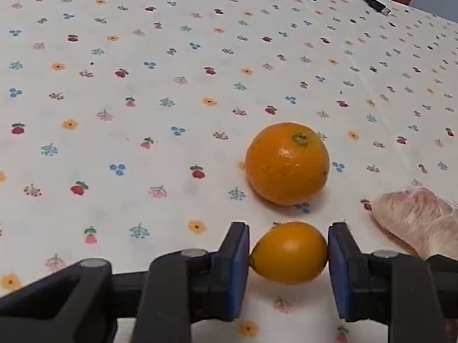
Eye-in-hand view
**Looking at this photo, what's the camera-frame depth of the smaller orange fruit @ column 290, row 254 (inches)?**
5.9 inches.

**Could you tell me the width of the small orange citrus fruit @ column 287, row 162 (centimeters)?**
3.7 centimeters.

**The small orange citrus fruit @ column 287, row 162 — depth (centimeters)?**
19.7 centimeters.

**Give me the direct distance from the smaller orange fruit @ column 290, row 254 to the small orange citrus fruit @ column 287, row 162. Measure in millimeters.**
55 millimeters.

